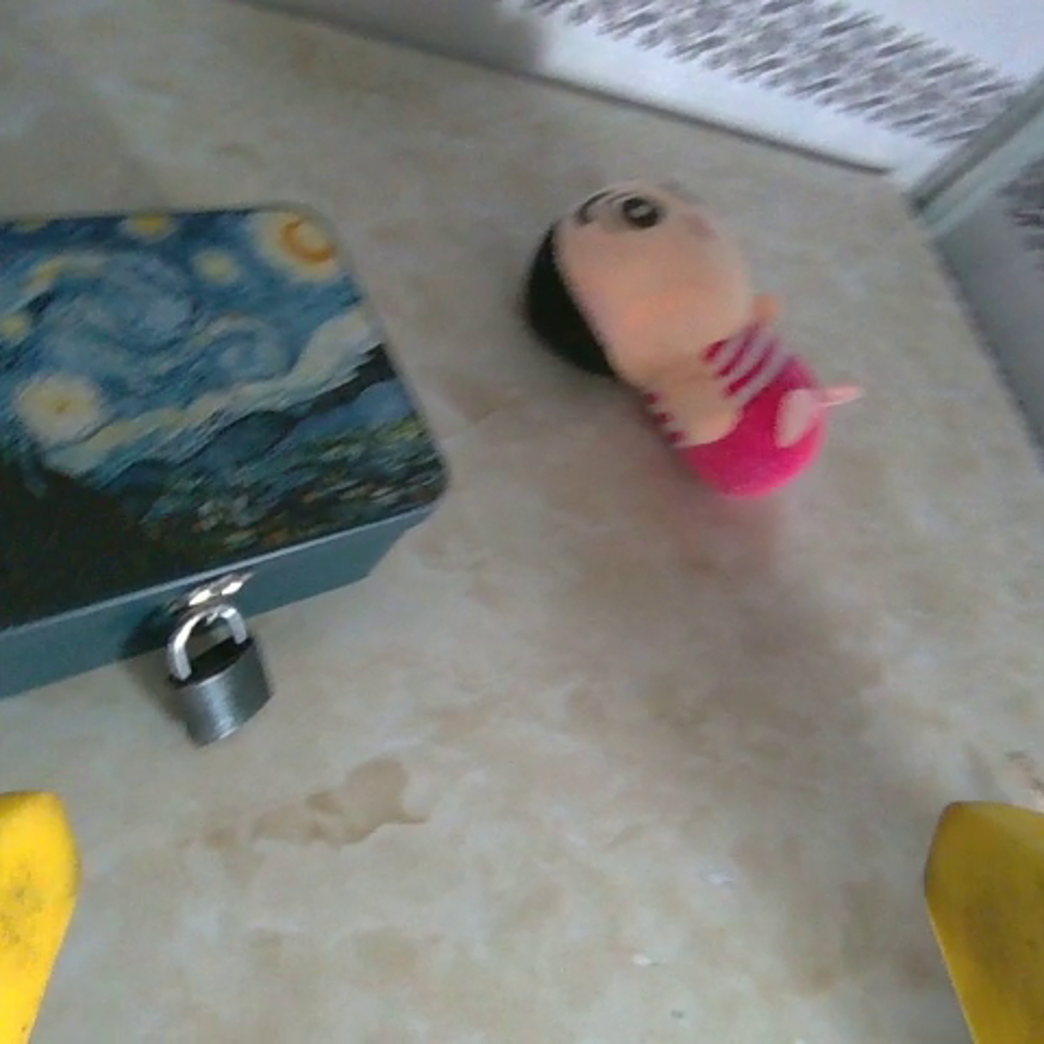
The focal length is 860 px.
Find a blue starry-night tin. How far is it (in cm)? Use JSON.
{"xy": [77, 436], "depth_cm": 24.4}
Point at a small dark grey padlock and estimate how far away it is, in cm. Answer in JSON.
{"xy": [220, 681], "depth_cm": 28.1}
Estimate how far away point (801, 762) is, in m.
0.417
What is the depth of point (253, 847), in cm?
28.9
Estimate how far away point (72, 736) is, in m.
0.278
